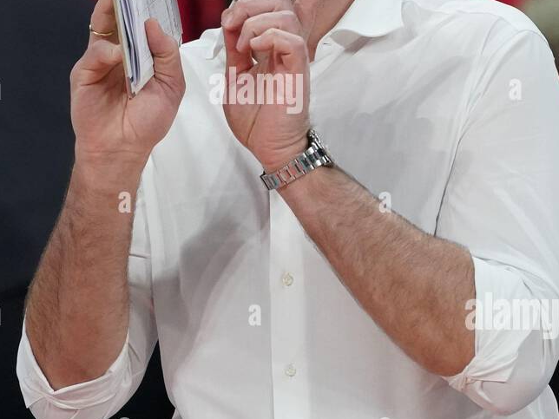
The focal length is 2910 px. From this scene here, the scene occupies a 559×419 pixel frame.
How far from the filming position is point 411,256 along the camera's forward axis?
231 centimetres

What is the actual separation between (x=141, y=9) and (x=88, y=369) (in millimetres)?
338

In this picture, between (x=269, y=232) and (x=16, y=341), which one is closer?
(x=269, y=232)

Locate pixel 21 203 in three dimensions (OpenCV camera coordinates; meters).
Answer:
(-0.29, -0.01, 3.23)

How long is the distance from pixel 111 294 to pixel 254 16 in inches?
12.1

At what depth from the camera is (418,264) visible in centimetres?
230

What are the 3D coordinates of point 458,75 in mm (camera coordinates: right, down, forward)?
(159, -119, 2577)

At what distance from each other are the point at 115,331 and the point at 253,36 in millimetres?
346

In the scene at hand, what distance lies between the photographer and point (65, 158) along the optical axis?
332 cm

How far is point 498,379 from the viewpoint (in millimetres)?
2307

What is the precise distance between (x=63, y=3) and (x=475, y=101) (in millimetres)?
1018

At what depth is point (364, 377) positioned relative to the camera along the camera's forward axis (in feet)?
8.29

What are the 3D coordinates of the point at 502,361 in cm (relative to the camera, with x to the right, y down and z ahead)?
(17, 12, 229)

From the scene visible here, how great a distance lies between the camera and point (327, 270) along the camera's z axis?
257 centimetres

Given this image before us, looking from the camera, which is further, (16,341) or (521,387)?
(16,341)

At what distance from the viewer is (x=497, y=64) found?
2528 mm

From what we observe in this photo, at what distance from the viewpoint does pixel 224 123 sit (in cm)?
272

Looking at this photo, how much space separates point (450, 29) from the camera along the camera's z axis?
2.65 meters

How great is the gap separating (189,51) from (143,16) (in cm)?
45

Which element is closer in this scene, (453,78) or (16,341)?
(453,78)

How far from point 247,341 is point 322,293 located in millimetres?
79
